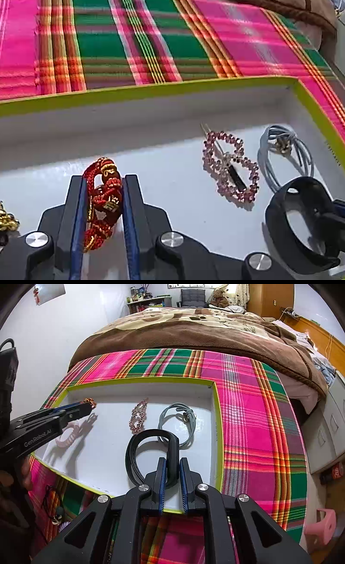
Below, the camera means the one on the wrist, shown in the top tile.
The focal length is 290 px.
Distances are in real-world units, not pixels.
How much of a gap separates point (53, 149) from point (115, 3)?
0.589 ft

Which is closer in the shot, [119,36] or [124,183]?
[124,183]

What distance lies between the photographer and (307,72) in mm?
311

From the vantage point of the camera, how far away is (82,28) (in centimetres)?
22.1

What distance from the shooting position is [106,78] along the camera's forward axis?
7.80 inches

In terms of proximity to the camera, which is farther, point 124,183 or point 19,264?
point 124,183

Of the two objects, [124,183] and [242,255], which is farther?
[242,255]

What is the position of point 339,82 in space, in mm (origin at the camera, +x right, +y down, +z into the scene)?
(226, -66, 331)

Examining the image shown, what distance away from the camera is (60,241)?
0.074 meters

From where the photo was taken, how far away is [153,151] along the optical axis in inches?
6.82

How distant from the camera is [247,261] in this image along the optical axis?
7.3 cm

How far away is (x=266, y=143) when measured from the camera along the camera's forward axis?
203 millimetres

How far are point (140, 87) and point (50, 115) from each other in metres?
0.052

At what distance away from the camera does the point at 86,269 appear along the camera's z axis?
12.2 centimetres

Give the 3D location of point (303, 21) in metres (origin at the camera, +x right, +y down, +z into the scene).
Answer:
(0.434, -0.350, 0.788)

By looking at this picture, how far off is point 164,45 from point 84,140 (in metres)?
0.125

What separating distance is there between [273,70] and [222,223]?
18.4 cm

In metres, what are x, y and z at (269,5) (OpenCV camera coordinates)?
(0.286, -0.356, 0.706)

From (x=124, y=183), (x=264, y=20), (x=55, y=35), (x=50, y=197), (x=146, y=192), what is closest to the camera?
(x=124, y=183)

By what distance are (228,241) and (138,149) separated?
0.076m

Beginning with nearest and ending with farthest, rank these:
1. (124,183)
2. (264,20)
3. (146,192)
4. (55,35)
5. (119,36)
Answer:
(124,183) < (146,192) < (55,35) < (119,36) < (264,20)

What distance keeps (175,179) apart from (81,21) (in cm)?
15.9

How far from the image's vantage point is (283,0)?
72.5 cm
